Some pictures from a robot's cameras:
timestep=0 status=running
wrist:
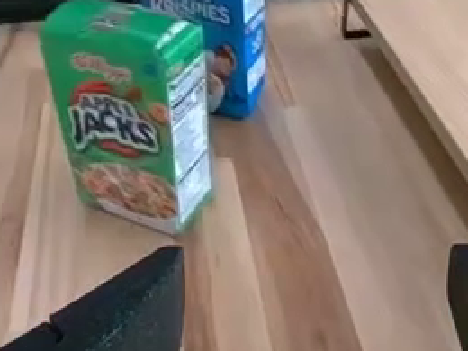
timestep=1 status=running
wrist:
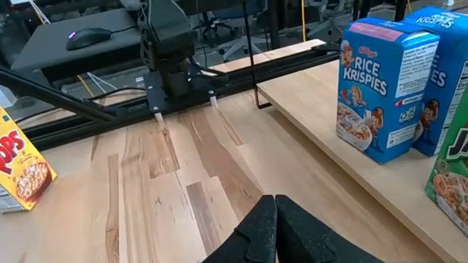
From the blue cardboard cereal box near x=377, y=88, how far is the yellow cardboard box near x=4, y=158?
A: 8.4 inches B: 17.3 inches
B
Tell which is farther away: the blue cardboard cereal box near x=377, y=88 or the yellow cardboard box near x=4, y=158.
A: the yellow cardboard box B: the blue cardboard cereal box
A
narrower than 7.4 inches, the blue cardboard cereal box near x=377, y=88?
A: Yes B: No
A
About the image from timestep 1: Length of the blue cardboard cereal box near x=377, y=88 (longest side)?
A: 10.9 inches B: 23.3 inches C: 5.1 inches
C
